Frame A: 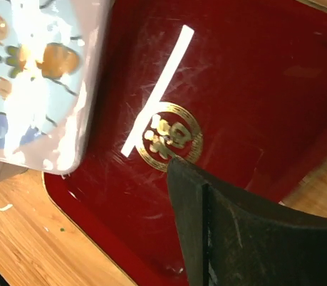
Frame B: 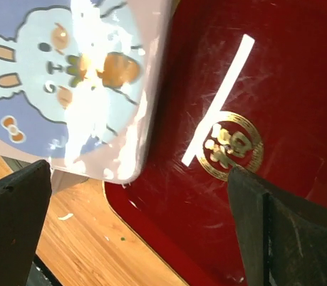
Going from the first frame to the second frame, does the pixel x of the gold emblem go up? yes
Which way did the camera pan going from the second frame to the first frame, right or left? right
